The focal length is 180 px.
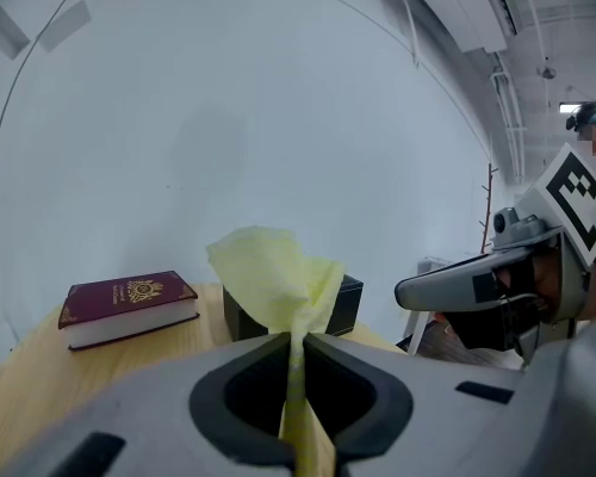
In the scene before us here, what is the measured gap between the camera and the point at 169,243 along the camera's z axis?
1.434 ft

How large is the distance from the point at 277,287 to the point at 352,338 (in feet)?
0.812

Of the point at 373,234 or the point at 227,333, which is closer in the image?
the point at 227,333

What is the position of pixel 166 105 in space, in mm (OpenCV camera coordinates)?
(-371, -386, 376)

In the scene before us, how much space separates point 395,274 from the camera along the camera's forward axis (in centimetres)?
88.6

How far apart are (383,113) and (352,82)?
8.09 inches

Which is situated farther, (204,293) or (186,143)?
(186,143)

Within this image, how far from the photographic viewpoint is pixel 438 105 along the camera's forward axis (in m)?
0.932

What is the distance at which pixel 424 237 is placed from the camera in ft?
3.184

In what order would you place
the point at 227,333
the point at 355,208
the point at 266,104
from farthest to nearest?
the point at 355,208, the point at 266,104, the point at 227,333

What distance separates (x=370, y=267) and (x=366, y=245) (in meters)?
0.115

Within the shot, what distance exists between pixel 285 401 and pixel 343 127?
78.6cm

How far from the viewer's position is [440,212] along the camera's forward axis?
1.023 m

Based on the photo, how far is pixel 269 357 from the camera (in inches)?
2.99

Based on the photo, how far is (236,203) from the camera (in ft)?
1.669

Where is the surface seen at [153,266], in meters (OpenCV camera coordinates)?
(-0.406, 0.076, 0.417)

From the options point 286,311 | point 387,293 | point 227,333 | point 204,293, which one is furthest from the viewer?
point 387,293

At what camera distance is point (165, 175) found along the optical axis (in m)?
0.413

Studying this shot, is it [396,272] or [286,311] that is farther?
[396,272]

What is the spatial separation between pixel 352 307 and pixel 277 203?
392 millimetres

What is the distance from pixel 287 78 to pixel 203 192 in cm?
49.3

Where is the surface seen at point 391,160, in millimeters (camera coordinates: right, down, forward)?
(439, -368, 761)

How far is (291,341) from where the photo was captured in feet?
0.300
